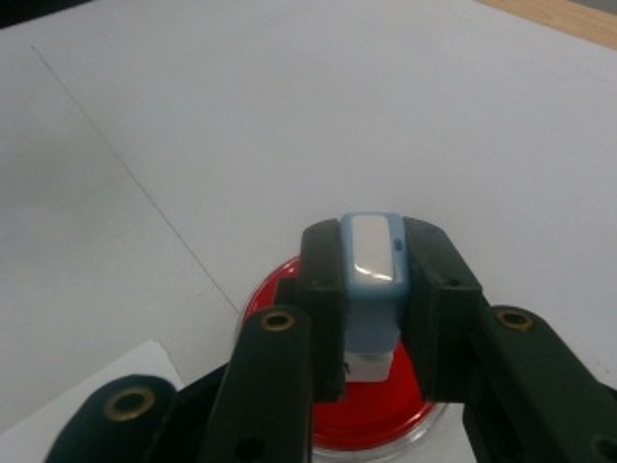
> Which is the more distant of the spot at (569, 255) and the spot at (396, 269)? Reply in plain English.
the spot at (569, 255)
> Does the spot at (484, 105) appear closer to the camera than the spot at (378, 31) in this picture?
yep
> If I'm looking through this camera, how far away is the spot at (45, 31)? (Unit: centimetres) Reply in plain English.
35 centimeters or so.
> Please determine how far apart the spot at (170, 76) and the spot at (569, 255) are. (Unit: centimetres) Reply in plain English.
27 centimeters or so.
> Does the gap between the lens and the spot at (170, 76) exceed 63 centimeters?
nope
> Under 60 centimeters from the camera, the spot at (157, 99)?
yep
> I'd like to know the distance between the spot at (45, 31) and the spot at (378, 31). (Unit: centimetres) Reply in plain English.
I get 27 centimeters.
